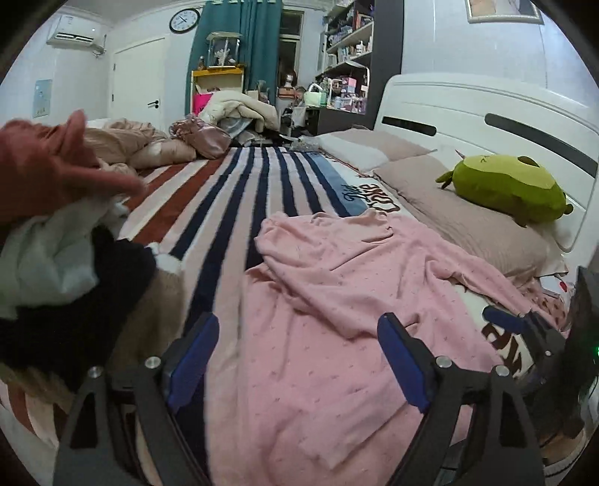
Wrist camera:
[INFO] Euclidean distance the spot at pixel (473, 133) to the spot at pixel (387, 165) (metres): 0.439
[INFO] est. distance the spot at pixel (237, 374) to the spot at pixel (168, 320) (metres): 0.099
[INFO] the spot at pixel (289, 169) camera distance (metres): 0.861
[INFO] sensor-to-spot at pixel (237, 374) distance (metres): 0.199
